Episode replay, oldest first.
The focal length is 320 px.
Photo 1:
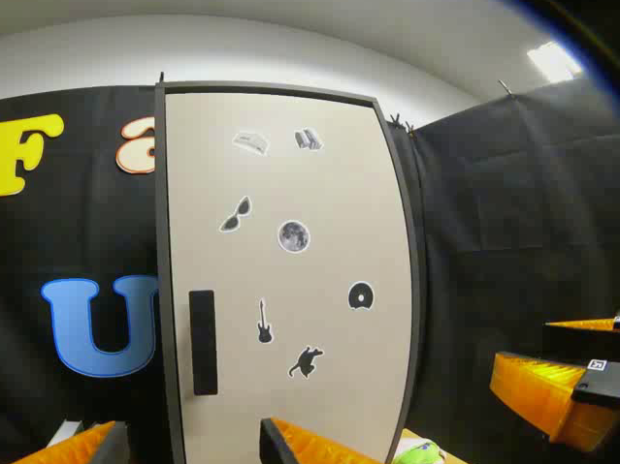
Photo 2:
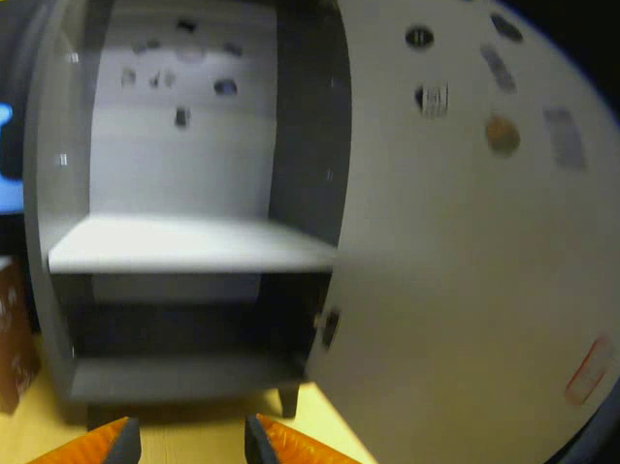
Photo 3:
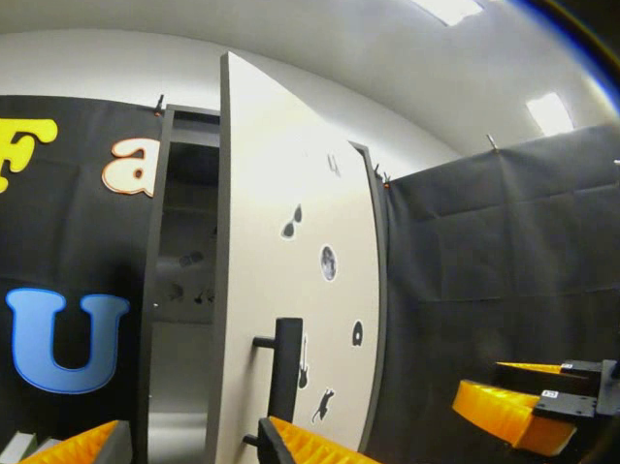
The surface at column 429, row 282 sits 1235 mm from the camera.
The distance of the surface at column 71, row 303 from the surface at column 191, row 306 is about 329 mm.
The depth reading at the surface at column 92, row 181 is 722 mm.
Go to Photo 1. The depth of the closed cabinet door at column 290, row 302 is 408 mm.
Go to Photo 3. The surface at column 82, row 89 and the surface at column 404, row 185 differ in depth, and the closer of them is the surface at column 82, row 89.
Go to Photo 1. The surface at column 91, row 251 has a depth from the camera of 674 mm.
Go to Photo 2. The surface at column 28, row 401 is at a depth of 297 mm.
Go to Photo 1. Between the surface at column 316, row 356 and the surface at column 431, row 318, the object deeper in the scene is the surface at column 431, row 318.
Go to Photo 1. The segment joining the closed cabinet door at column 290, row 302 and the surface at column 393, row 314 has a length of 173 mm.
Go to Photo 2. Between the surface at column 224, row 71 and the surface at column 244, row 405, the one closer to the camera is the surface at column 244, row 405.
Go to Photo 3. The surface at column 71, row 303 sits 596 mm from the camera.
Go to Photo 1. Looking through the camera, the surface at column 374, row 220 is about 488 mm away.
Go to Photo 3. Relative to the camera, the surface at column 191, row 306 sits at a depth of 695 mm.
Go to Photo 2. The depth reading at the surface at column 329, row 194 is 450 mm.
